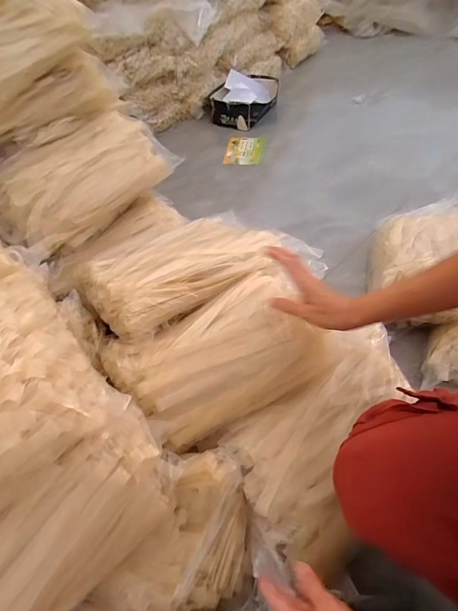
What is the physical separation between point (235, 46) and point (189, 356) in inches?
63.26

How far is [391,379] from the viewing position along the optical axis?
0.577 meters

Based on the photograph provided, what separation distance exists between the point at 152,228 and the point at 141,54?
3.052 feet

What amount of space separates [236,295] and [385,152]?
0.956 meters

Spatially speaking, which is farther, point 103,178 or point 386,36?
point 386,36

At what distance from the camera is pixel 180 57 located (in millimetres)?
1381

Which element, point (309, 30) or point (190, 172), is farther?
point (309, 30)

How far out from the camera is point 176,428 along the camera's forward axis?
1.733ft

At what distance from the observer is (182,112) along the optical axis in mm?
1464

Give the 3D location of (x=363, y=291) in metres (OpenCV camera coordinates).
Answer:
(0.337, -0.038, 0.873)

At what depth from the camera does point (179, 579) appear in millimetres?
470

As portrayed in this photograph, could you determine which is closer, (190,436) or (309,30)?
(190,436)

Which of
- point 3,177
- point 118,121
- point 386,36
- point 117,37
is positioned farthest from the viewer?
point 386,36

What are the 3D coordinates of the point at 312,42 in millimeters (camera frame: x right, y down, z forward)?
(450, -1418, 1821)

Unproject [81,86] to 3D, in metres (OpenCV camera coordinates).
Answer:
(-0.345, -0.512, 0.792)

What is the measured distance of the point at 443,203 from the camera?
882 millimetres

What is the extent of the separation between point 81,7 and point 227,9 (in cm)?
106.2

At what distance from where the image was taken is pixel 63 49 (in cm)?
70.1

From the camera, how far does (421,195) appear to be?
3.680 ft

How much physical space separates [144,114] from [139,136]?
2.279 feet

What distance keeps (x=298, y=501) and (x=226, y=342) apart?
0.245 m

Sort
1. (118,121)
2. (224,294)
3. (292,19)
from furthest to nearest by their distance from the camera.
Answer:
(292,19) → (118,121) → (224,294)

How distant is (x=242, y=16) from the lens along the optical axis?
1.529 m
